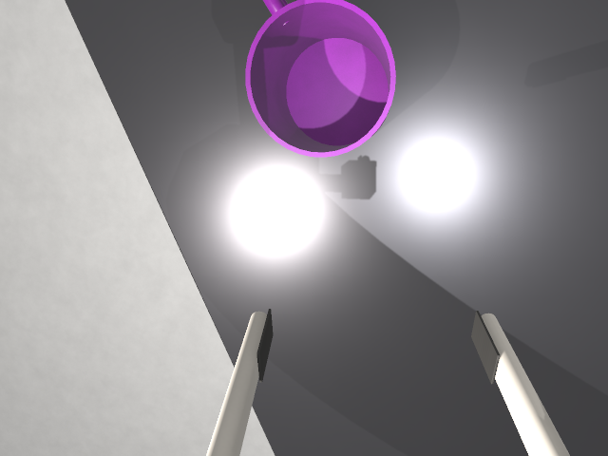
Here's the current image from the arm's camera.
Question: What is the depth value of the mug at x=320, y=76 (inches)? Answer in JSON.
Answer: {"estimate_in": 12.8}

Question: What is the depth value of point x=402, y=215 (inches)? Answer in JSON.
Answer: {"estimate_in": 13.5}

Question: What is the depth value of point x=156, y=283 (inches)? Answer in JSON.
Answer: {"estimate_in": 49.5}

Question: What is the depth value of point x=105, y=1 (inches)? Answer in JSON.
Answer: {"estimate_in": 13.7}

